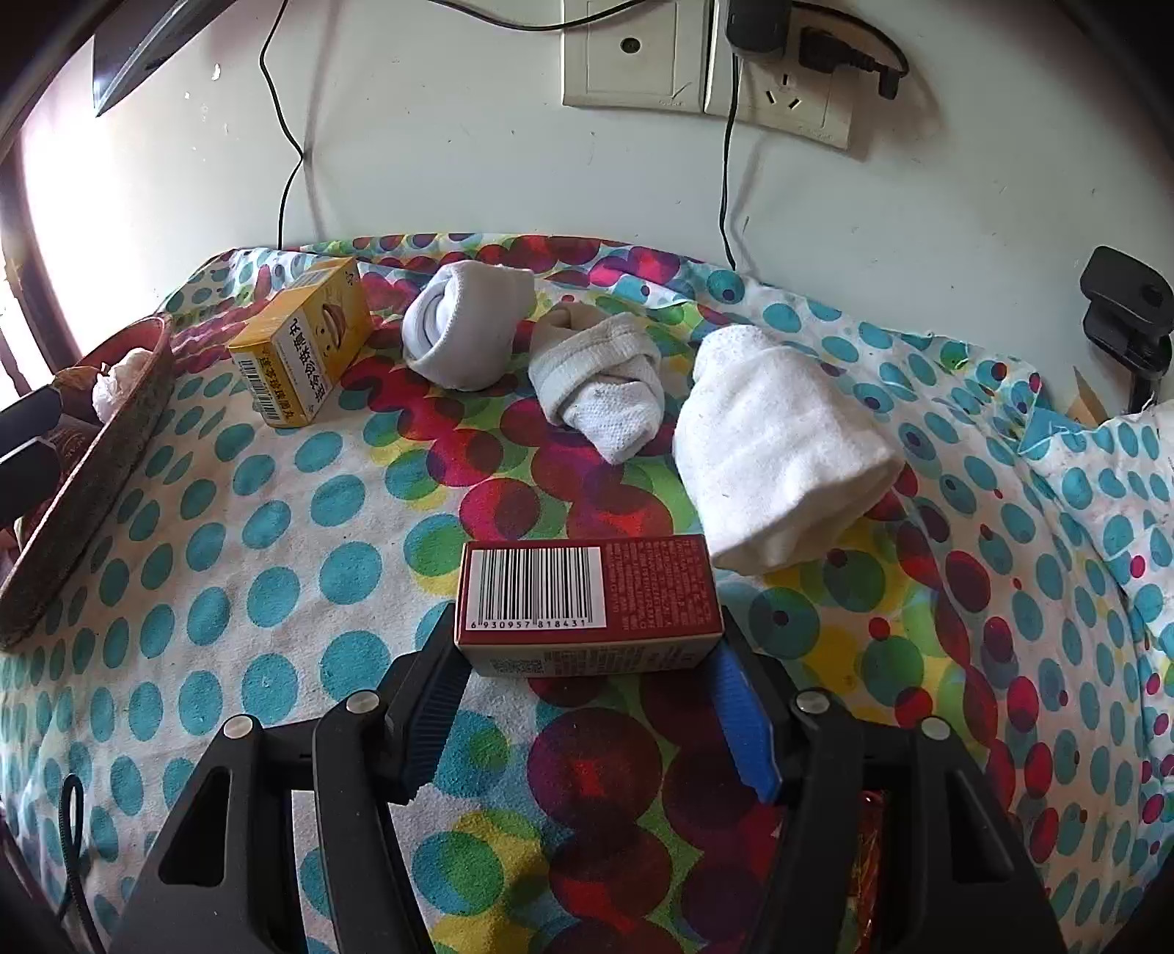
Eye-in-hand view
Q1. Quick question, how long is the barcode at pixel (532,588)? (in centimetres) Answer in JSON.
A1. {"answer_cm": 3.1}

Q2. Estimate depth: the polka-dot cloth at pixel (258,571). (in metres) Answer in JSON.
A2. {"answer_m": 0.136}

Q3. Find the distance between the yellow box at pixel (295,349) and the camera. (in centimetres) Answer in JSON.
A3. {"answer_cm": 16.4}

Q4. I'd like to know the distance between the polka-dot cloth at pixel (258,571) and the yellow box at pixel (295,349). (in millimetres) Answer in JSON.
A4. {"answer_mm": 99}

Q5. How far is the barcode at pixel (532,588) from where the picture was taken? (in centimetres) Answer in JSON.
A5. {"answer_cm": 10.2}

